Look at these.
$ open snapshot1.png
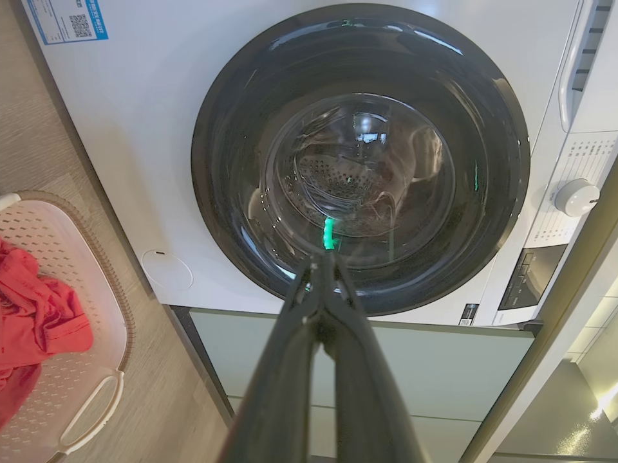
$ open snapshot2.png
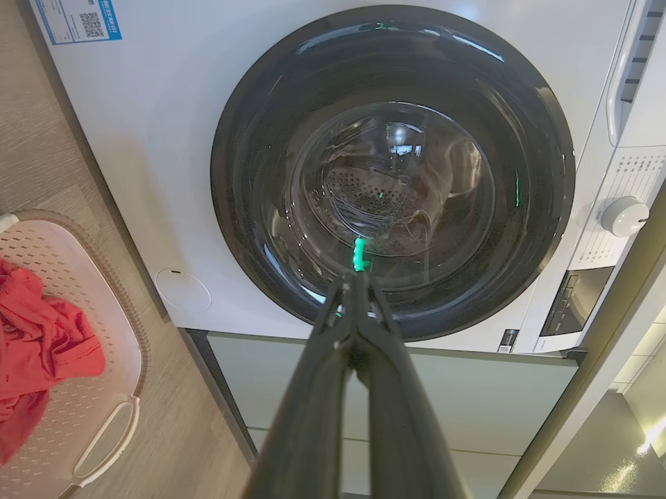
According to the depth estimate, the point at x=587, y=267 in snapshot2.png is 47 centimeters from the camera.
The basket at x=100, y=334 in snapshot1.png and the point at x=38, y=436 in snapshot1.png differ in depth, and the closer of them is the point at x=38, y=436 in snapshot1.png.
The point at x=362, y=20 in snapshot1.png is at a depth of 32 centimeters.
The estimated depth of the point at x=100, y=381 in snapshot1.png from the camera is 46 centimeters.
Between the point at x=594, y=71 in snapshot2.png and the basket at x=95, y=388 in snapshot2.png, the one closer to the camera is the point at x=594, y=71 in snapshot2.png.
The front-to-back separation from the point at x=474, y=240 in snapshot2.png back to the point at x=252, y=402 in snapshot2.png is 44 centimeters.
